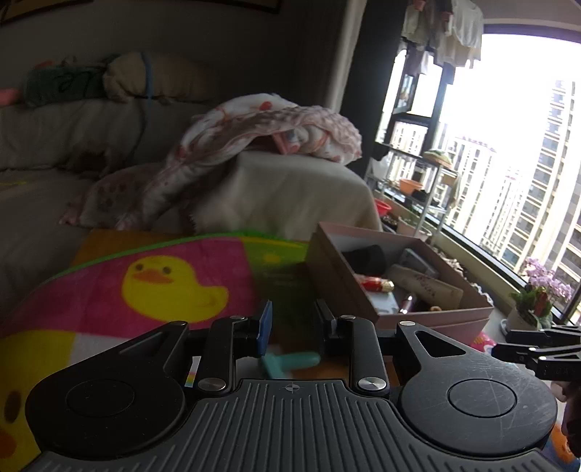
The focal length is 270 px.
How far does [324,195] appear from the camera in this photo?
466 mm

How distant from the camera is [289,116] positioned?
0.429 meters

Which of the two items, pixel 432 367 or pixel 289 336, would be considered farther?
pixel 289 336

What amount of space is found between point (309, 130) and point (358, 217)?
184mm

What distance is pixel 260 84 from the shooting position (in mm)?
1005

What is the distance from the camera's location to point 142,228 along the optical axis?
425 millimetres

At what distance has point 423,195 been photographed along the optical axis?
203.9 centimetres

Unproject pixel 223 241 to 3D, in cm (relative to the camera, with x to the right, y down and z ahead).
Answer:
(-10.0, 0.3, 39.5)

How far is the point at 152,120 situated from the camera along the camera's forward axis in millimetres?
813

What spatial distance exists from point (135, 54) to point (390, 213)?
8.408ft

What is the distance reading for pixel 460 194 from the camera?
2.113 m

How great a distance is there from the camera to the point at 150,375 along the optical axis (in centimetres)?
5.8

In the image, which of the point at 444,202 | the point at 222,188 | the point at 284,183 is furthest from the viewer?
the point at 444,202

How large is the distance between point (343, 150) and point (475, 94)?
2346 millimetres

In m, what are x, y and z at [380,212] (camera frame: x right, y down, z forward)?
(0.891, -0.269, 2.604)

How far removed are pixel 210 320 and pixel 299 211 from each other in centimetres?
26.5

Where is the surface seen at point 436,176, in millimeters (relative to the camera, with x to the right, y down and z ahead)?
(1134, -494, 1855)

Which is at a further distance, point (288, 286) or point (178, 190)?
point (178, 190)

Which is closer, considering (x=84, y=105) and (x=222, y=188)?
(x=222, y=188)

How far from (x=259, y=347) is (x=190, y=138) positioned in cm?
44.6

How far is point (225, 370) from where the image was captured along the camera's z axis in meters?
0.067

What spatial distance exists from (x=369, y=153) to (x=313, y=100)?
0.431m

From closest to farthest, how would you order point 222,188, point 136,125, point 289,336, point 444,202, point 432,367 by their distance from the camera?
point 432,367 → point 289,336 → point 222,188 → point 136,125 → point 444,202
